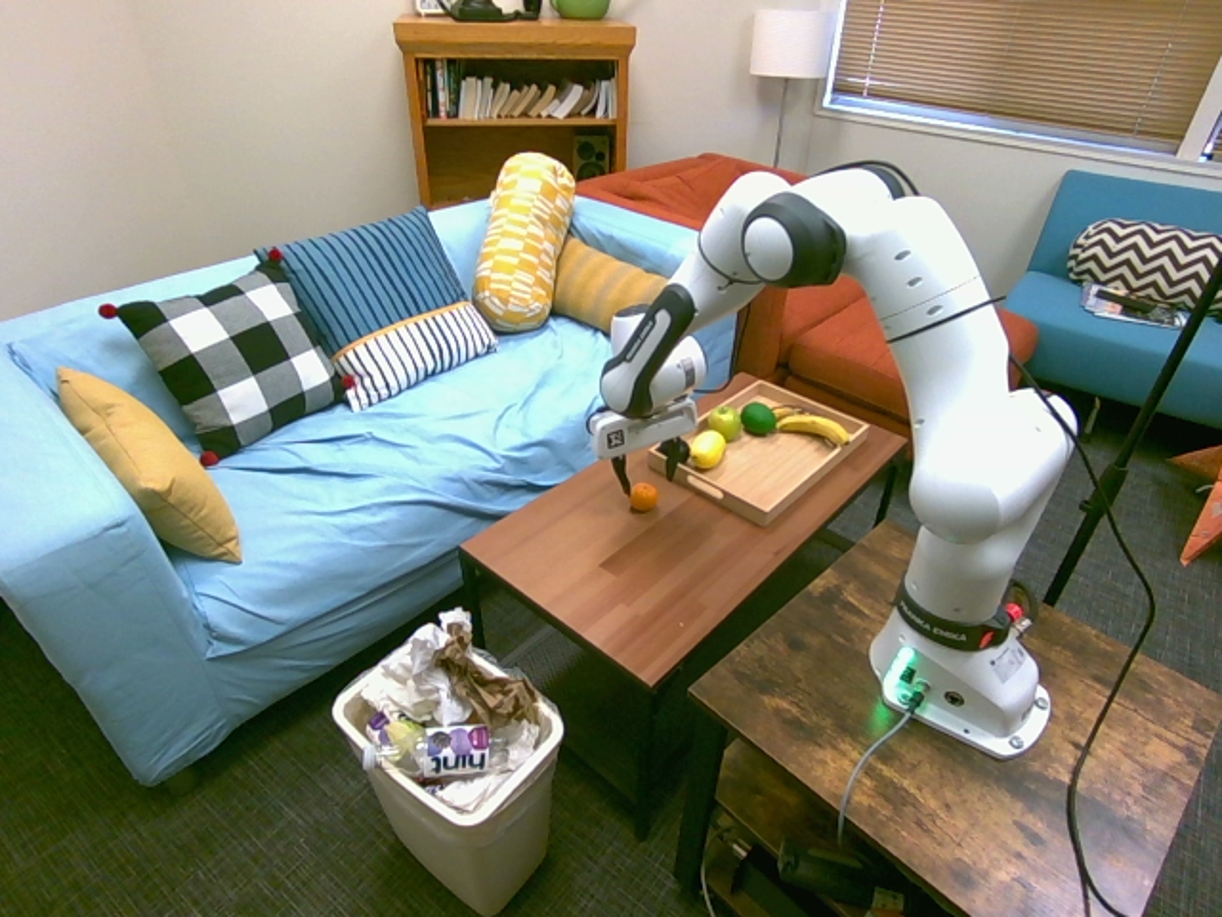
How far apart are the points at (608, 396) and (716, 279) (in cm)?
26.0
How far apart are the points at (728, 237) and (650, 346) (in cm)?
19.1
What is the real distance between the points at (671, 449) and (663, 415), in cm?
7.8
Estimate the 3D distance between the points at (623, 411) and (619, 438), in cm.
17.2
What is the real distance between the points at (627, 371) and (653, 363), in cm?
5.4
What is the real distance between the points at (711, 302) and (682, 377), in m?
0.18
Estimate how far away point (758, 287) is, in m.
0.98
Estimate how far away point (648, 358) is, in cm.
106.7
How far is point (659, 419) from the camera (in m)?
1.32
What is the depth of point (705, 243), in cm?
98.0
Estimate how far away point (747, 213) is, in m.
0.90
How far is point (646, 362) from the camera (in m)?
1.07
